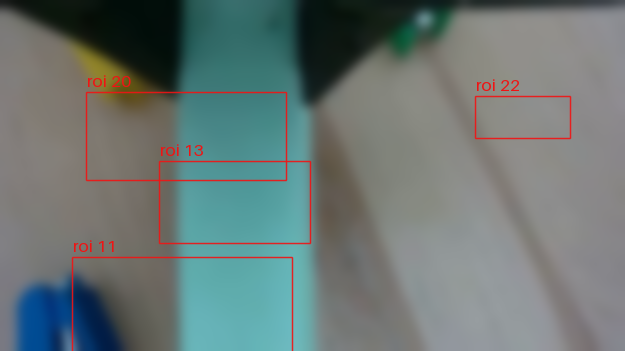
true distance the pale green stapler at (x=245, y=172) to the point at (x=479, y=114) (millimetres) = 94
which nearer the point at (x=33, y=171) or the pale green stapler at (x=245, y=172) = pale green stapler at (x=245, y=172)
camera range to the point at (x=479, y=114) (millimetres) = 138
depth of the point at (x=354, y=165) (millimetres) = 133
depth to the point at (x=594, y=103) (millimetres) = 139
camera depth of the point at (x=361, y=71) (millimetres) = 143
